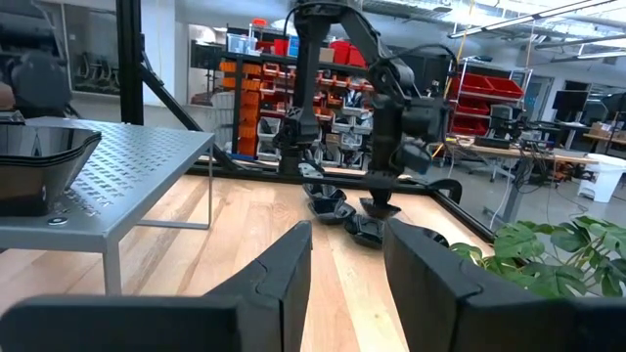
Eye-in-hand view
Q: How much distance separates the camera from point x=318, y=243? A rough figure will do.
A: Roughly 20 inches.
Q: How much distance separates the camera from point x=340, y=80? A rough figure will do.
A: Roughly 89 inches.
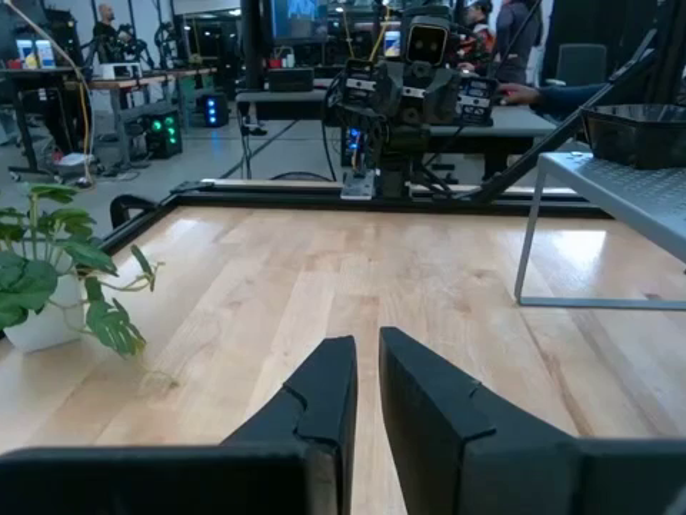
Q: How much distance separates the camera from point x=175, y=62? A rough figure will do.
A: Roughly 161 inches.
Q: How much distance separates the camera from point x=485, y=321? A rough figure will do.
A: Roughly 18 inches.
